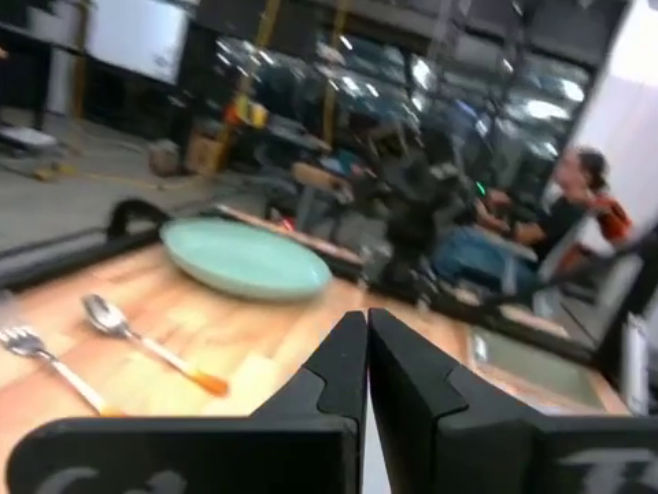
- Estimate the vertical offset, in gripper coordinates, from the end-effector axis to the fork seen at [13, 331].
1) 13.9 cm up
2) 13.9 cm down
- 2
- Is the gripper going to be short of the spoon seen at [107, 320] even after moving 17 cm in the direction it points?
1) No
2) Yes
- 2
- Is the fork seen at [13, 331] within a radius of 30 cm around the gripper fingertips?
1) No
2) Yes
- 1
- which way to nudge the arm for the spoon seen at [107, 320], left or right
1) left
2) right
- 1
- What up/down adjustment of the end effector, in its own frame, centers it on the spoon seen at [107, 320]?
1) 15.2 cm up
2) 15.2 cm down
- 2
